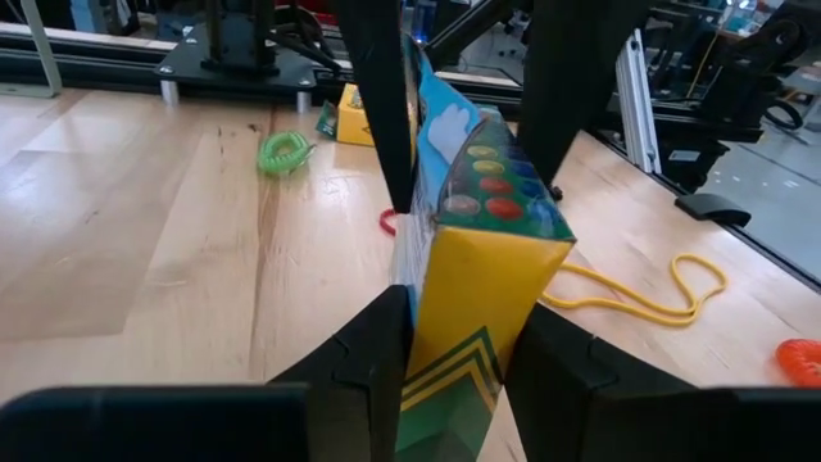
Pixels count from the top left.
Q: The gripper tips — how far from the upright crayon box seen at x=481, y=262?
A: about 0.038 m
